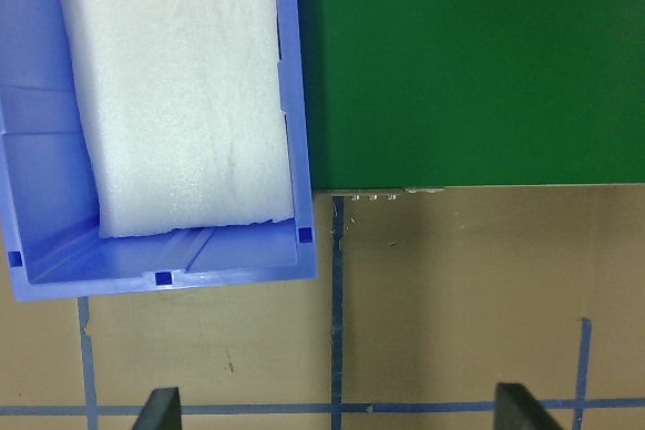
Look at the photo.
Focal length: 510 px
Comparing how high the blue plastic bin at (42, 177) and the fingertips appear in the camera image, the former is higher.
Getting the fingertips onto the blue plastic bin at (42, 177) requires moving 19 centimeters to the left, 6 centimeters up and 21 centimeters forward.
